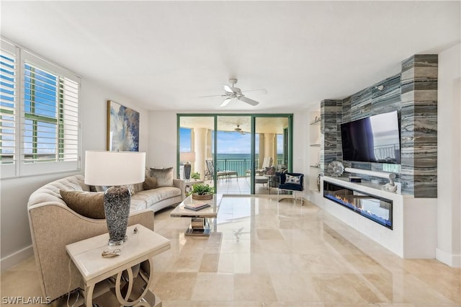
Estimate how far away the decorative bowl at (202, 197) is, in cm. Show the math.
Edge pixels: (192, 196), (212, 197)
Real span: about 36.0 cm
Span in pixels = sqrt((212 - 192)^2 + (197 - 196)^2) = 20 px
Focal length: about 190 px
Depth = focal length * real span / span in pixels = 190 * 36.0 / 20 = 342.0 cm
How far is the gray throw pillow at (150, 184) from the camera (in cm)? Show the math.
Edge pixels: (142, 183), (158, 183)
Real span: about 33.5 cm
Span in pixels = 158 - 142 = 16 px
Depth = focal length * real span / span in pixels = 190 * 33.5 / 16 = 397.8 cm
